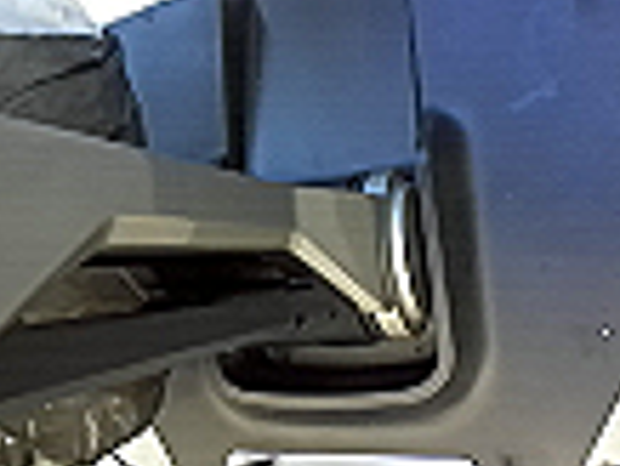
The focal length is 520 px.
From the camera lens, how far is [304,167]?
1.584ft

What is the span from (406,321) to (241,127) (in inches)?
11.06

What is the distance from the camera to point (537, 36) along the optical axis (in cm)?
37.7

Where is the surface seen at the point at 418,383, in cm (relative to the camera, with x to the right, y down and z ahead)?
(8.1, 11.3, 37.5)

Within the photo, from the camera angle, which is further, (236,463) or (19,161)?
(236,463)

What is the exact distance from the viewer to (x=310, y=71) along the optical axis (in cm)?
50.4

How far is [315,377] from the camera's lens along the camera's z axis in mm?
425

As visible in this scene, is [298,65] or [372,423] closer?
[372,423]

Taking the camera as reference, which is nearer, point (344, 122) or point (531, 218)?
point (531, 218)

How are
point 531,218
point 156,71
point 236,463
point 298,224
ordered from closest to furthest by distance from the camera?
point 298,224 → point 531,218 → point 236,463 → point 156,71

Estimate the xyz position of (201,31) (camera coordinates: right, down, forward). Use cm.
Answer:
(-10.7, -20.4, 54.1)

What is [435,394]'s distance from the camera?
378 mm

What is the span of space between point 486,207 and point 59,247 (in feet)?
0.979

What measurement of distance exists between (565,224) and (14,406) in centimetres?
33.9

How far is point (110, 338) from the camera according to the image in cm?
18.2

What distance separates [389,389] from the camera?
383 mm

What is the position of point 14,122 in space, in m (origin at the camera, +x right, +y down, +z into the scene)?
(-0.083, -0.031, 0.157)

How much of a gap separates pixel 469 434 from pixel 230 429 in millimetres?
217

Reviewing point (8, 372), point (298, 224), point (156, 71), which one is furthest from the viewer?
point (156, 71)

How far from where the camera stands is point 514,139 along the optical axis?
37.5 cm

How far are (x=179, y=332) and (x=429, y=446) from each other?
26.4cm

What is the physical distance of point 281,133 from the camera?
19.98 inches

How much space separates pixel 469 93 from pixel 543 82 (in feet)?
0.180
